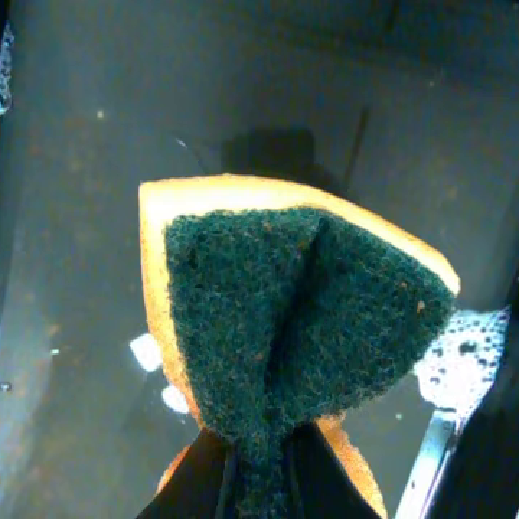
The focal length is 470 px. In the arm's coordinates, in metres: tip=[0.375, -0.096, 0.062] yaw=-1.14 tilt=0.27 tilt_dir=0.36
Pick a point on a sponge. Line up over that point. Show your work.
Sponge: pixel (299, 294)
Going straight down, the gripper lands at: (254, 425)
Gap right in the image ≈ 0.008 m
Gap up in the image ≈ 0.028 m
Image right, in the arm's axes = (cos(yaw), sin(yaw)) = (cos(-1.14), sin(-1.14)) = (0.418, -0.909)
Image up, in the arm's axes = (-sin(yaw), cos(yaw)) = (0.909, 0.418)
Move = gap right · image right + gap up · image up = 0.008 · (0.418, -0.909) + 0.028 · (0.909, 0.418) = (0.029, 0.004) m
Target = tip + move = (0.375, -0.096) + (0.029, 0.004) = (0.404, -0.092) m
Distance to move = √(0.029² + 0.004²) = 0.029 m
Already lined up (within 0.02 m)? 0.029 ≥ 0.02, so no
